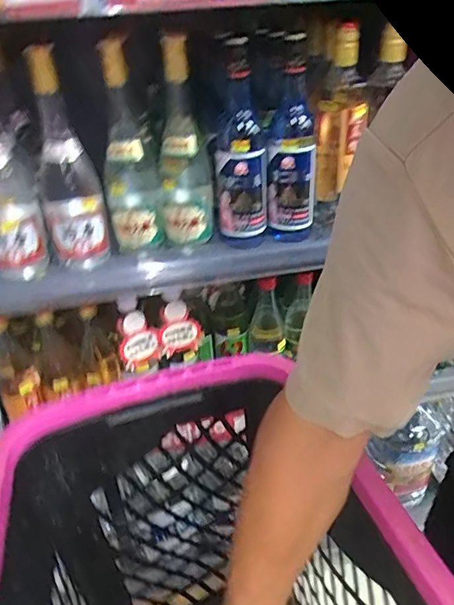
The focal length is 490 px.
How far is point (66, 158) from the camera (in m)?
0.565
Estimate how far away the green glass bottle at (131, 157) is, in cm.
62.5
